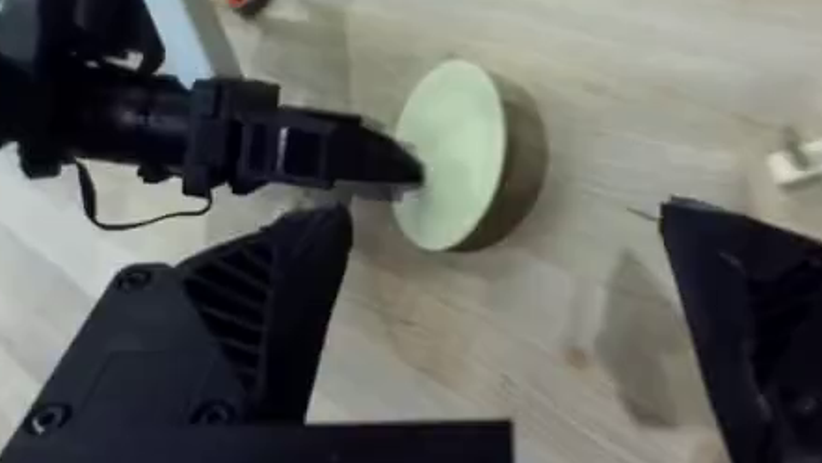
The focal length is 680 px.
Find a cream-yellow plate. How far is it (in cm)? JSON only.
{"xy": [449, 131], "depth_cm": 41.0}
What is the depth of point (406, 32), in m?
0.475
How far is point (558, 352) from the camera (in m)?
0.369
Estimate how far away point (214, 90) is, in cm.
36.7
